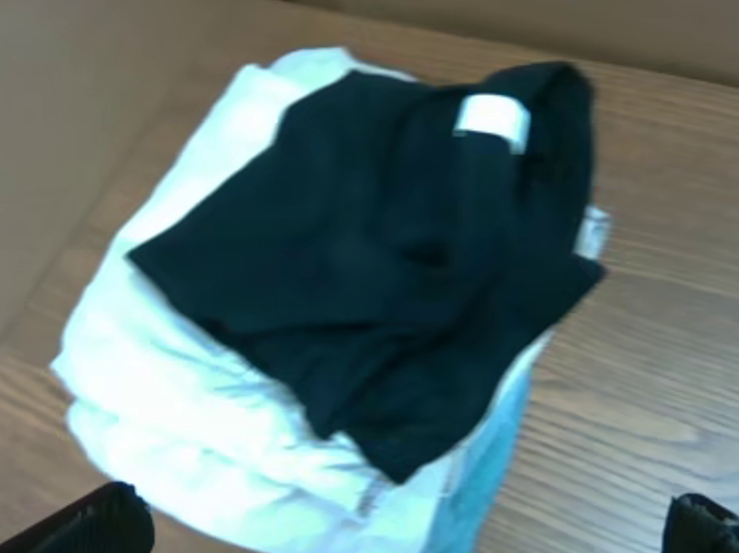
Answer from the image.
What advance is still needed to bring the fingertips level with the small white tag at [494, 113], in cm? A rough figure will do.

Around 24 cm to go.

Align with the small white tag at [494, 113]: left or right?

I'm going with right.

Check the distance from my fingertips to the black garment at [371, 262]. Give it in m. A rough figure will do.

About 0.17 m straight-line.

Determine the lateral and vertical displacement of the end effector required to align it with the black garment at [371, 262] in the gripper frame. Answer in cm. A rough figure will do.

Shift 1 cm left and 3 cm down.

